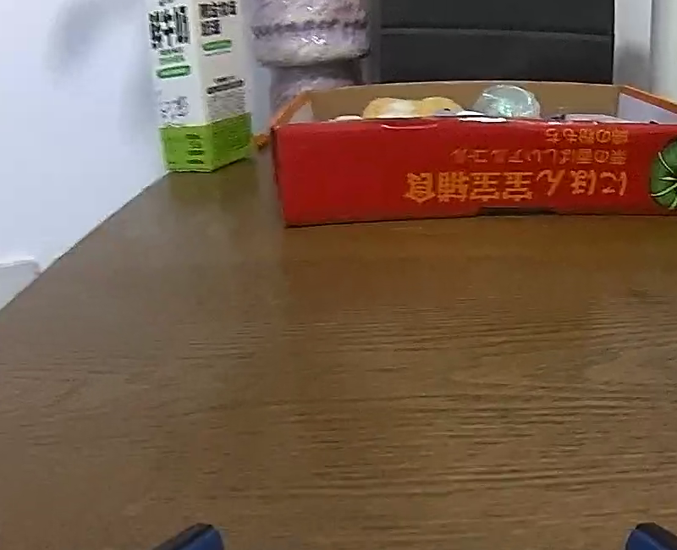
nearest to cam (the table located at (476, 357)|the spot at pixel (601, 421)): the spot at pixel (601, 421)
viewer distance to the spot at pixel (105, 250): 44.2 centimeters
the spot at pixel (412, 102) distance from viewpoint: 56.1 centimeters
